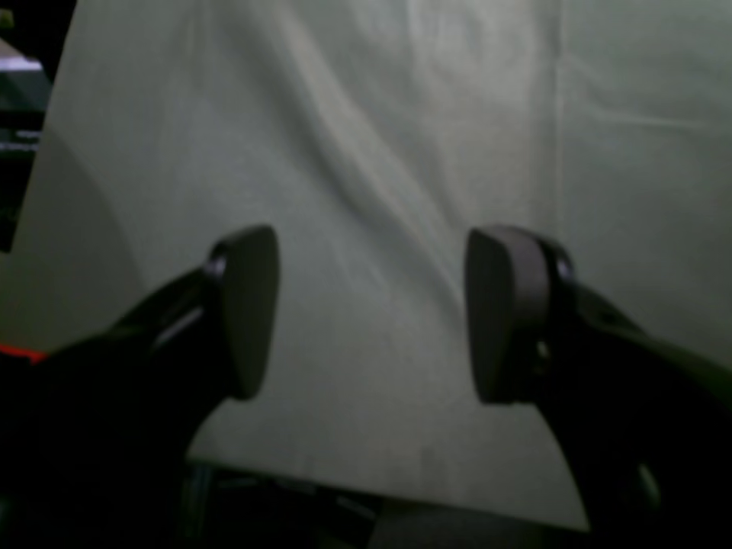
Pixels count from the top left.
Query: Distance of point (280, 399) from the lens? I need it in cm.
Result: 23.4 cm
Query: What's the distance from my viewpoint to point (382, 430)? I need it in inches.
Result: 8.6 in
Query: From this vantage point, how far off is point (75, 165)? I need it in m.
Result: 0.296 m
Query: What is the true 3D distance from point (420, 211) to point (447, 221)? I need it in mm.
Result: 17 mm
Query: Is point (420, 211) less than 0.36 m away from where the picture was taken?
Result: yes
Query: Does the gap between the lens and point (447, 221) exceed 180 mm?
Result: yes
